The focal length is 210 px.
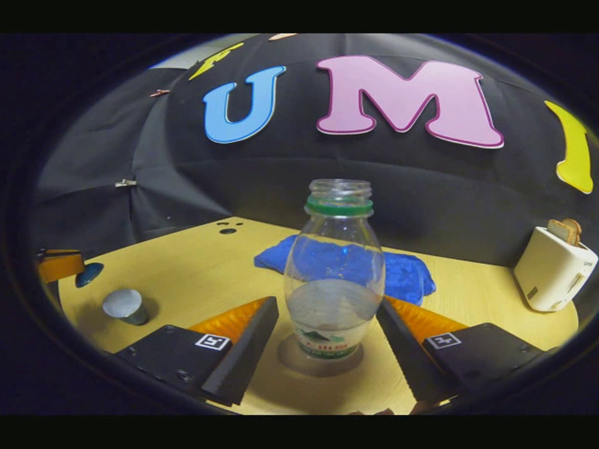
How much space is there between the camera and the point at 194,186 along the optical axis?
595mm

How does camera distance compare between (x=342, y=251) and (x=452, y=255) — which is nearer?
(x=342, y=251)

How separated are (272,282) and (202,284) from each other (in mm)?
125

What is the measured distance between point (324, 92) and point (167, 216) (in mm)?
721

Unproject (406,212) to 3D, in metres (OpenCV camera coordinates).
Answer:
(0.219, -0.029, 0.364)

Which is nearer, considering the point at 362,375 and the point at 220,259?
the point at 362,375

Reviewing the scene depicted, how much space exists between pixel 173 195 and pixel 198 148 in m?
0.223

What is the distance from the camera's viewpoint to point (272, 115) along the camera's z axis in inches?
15.42

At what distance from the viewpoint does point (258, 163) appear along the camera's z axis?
47.6cm

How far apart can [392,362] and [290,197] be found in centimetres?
43.9

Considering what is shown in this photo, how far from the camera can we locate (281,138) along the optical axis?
41.4 cm

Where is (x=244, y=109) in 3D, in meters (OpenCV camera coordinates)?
(-0.148, -0.324, 0.405)

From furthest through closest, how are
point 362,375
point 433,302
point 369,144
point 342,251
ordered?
point 369,144
point 433,302
point 362,375
point 342,251

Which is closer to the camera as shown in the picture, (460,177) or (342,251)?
(342,251)

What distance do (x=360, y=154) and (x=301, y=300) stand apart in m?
0.337

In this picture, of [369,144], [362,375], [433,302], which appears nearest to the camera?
[362,375]

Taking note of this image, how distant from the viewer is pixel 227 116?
17.12 inches

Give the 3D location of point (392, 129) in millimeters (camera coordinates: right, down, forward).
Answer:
(161, -199, 291)

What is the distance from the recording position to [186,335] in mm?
74

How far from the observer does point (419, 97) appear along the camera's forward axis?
22.4 cm

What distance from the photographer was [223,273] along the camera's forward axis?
336mm

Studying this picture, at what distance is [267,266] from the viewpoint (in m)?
0.357

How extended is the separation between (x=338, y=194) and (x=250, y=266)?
1.042 ft
